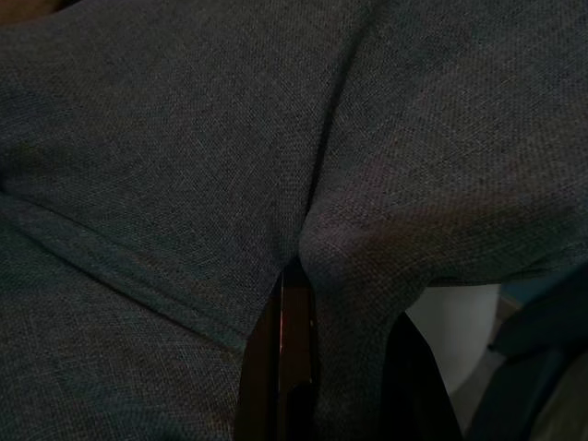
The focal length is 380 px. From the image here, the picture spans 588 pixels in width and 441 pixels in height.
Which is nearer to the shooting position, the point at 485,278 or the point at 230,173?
the point at 485,278

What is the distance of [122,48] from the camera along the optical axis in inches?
4.28

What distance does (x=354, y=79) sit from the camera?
0.305ft

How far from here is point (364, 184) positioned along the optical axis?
2.89 inches

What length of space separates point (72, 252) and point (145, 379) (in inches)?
1.83

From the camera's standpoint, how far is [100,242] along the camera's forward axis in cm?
10.7

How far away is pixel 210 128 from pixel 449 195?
64 millimetres

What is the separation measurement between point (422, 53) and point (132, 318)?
9.9cm

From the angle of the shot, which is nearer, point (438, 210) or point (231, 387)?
point (438, 210)

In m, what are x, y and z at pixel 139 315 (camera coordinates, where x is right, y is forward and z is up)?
(-0.042, 0.101, -0.025)

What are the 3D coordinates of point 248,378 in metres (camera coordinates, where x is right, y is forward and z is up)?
(-0.008, 0.066, -0.028)

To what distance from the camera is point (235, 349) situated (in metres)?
0.10

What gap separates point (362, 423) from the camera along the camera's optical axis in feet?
0.20

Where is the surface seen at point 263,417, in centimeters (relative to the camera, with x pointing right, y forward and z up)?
(-0.5, 5.9, -3.1)

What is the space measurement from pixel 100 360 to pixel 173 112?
67 mm

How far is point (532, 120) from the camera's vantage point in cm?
7.0

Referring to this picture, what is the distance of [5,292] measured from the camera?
106 millimetres

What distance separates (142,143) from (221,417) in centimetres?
7.5

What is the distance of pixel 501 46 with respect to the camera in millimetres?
79

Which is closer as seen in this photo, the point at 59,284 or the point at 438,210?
the point at 438,210

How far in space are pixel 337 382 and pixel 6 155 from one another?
116mm
